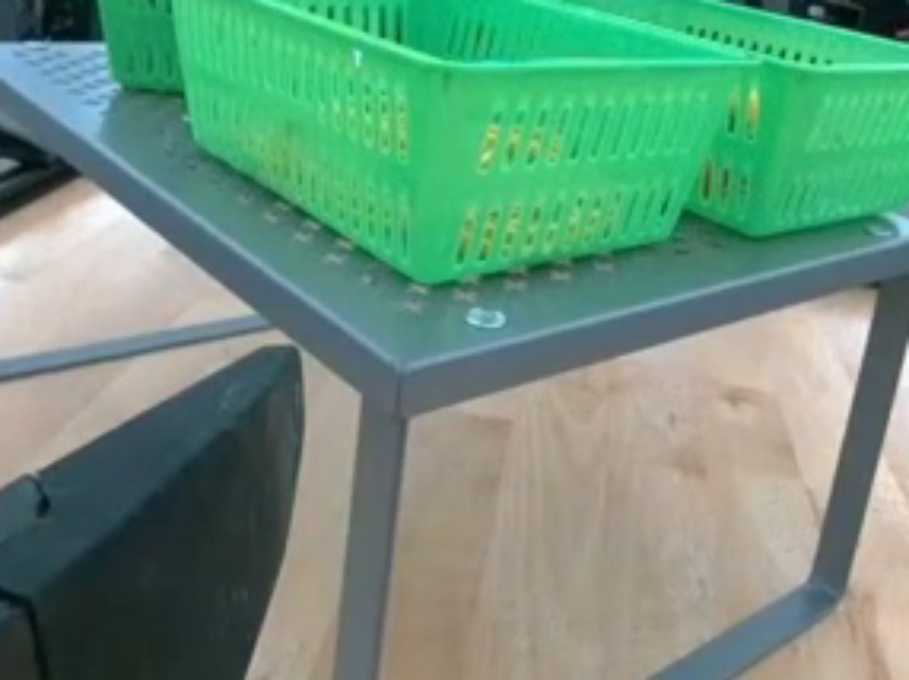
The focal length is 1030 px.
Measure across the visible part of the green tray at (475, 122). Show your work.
Physical size: about 15.4 cm
Edge pixels: (184, 72), (686, 188)
Size in pixels = sqrt((686 - 184)^2 + (188 - 72)^2) = 515 px
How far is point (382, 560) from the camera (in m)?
0.23
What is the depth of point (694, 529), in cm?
43.3
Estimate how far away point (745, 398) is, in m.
0.55
